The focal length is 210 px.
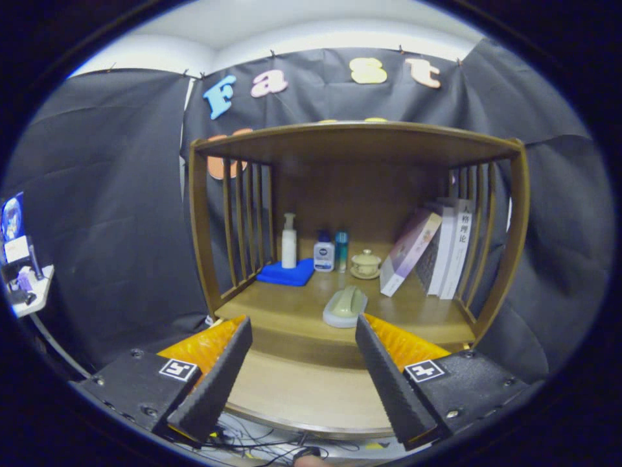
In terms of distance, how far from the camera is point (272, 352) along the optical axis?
39.6cm

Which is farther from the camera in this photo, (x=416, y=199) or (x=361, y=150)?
(x=416, y=199)

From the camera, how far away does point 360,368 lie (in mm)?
341

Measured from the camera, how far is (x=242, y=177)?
19.03 inches

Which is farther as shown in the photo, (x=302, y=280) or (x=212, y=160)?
(x=212, y=160)

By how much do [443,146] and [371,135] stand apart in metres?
0.13

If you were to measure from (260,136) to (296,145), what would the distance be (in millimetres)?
90

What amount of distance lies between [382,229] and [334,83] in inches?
34.19

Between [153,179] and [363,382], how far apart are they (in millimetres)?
1290

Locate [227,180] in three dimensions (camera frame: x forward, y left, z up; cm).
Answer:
(42.8, 18.8, 13.7)

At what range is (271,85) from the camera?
834 millimetres

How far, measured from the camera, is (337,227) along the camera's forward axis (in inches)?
24.27

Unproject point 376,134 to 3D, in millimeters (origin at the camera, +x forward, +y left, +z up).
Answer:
(267, -97, 169)

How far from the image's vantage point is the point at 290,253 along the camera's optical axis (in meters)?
0.62

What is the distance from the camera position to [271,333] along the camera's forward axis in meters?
0.34

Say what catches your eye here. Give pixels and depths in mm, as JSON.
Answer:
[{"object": "countertop", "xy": [277, 308], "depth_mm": 417}, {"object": "blue cloth", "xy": [285, 274], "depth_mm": 543}, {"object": "open drawer", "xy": [310, 389], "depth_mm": 286}, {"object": "pump bottle", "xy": [289, 241], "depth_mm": 616}, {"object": "lidded cup", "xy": [366, 263], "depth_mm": 535}]

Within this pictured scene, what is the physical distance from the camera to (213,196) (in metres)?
1.03

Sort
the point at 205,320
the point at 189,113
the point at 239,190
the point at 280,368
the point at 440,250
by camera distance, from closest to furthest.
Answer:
1. the point at 280,368
2. the point at 440,250
3. the point at 239,190
4. the point at 189,113
5. the point at 205,320
